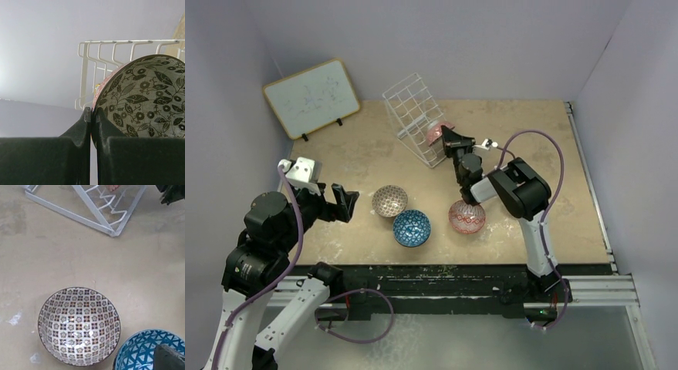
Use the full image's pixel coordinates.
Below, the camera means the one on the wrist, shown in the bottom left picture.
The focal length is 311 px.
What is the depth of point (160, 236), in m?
0.59
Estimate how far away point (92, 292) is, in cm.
45.2
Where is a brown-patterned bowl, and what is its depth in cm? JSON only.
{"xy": [79, 325], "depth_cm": 47.9}
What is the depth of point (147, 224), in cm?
59.9
